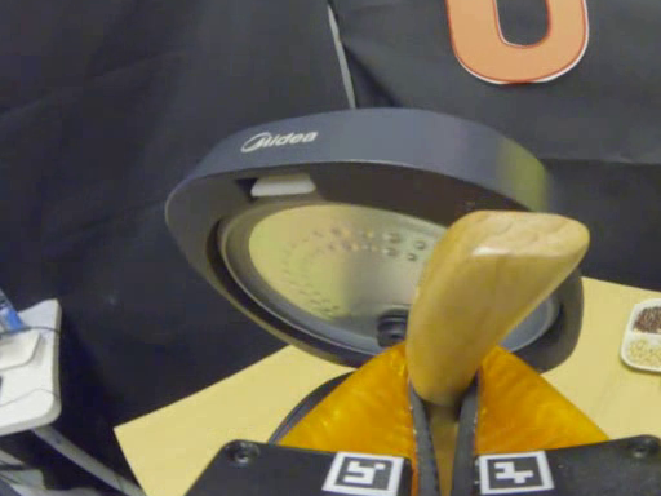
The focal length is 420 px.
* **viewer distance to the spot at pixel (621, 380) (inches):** 15.8
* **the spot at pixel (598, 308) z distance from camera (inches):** 20.9
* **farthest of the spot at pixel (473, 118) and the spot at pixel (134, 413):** spot at pixel (134, 413)
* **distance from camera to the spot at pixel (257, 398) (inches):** 22.3
